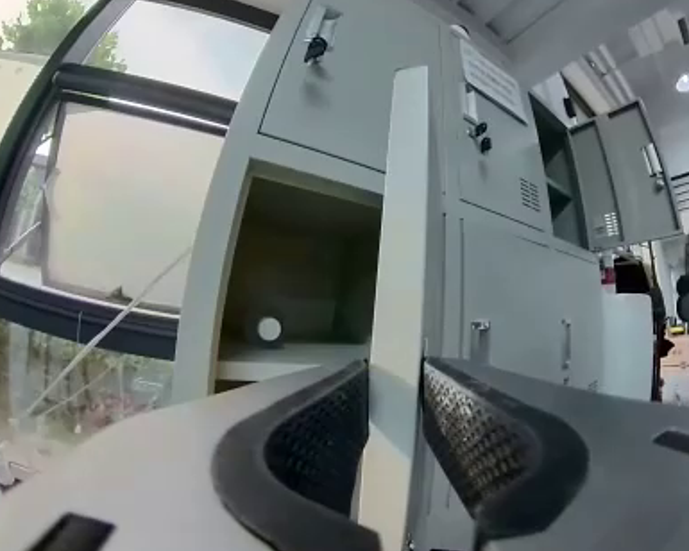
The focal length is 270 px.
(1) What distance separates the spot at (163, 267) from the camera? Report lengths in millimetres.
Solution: Around 960 millimeters.
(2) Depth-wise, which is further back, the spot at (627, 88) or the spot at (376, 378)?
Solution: The spot at (627, 88).
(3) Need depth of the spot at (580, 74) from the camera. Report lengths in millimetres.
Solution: Around 2459 millimeters.
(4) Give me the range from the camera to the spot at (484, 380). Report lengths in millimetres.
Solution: Around 80 millimeters.
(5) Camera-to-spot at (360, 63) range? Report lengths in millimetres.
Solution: Around 319 millimeters.
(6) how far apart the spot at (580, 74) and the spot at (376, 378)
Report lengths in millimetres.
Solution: Around 5242 millimeters.
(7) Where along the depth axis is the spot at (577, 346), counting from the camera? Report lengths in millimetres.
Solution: Around 479 millimeters.
